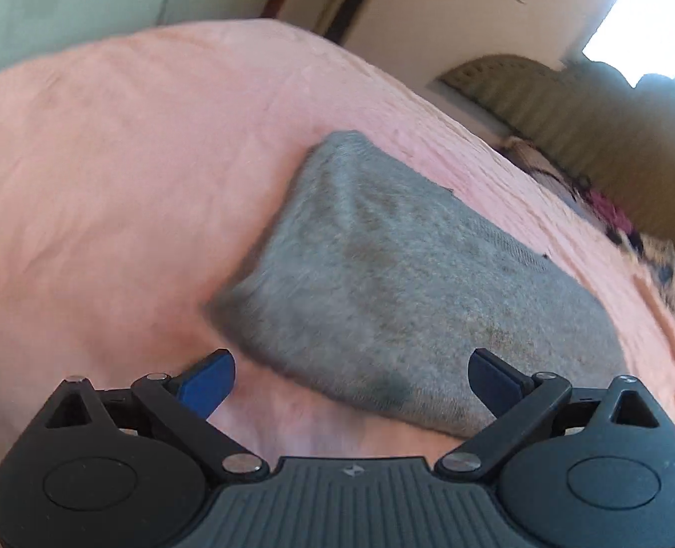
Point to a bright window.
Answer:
[668, 17]

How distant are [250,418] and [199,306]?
57 millimetres

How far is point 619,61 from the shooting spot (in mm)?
1116

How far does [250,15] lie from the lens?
1184 mm

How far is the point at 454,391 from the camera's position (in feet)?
0.63

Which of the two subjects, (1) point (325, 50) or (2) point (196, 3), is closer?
(1) point (325, 50)

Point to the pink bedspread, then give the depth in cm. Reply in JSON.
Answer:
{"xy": [108, 171], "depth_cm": 18.9}

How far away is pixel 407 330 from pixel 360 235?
7.0 centimetres

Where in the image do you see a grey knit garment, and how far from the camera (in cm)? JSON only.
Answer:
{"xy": [408, 281], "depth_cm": 23.3}

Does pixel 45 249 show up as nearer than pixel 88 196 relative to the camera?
Yes

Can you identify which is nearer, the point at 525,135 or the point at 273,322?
the point at 273,322

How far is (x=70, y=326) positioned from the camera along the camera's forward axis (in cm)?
12.8

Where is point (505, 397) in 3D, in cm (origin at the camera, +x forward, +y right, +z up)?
(11.0, 5.5, -4.0)

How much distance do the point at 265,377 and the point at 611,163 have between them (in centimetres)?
182.7

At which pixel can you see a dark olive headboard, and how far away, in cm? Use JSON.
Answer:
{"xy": [608, 122], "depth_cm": 123.5}

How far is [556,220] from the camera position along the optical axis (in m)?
0.61

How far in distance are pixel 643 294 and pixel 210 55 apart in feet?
3.05

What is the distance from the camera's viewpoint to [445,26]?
3.908 feet

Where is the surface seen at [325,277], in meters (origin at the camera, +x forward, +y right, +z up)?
(0.206, -0.007, -0.002)

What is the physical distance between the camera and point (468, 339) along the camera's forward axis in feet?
0.74

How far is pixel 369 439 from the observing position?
0.16 metres
